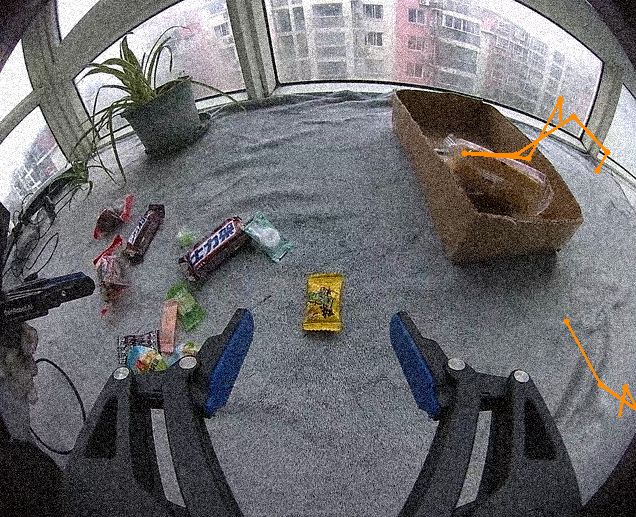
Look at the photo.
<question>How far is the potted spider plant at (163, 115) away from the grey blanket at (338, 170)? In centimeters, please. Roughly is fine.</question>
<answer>Measured in 3D, the distance from the potted spider plant at (163, 115) to the grey blanket at (338, 170) is 31 cm.</answer>
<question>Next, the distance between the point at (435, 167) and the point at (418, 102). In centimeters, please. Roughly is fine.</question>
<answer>The real-world distance between the point at (435, 167) and the point at (418, 102) is approximately 18 cm.</answer>
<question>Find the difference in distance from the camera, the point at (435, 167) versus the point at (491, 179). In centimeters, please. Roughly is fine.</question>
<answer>The offset in depth of the point at (435, 167) relative to the point at (491, 179) is 4 cm.</answer>
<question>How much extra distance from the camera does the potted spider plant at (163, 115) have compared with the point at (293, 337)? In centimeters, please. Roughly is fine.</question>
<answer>From the camera, the potted spider plant at (163, 115) is more distant than the point at (293, 337) by 13 cm.</answer>
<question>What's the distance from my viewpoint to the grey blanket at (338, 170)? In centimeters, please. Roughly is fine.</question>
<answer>Looking through the camera, the grey blanket at (338, 170) is about 27 cm away.</answer>
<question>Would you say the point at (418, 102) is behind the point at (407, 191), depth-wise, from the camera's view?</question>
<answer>yes</answer>
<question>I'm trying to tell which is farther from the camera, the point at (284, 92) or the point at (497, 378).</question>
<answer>As for the point at (284, 92) and the point at (497, 378), the farther away is the point at (284, 92).</answer>
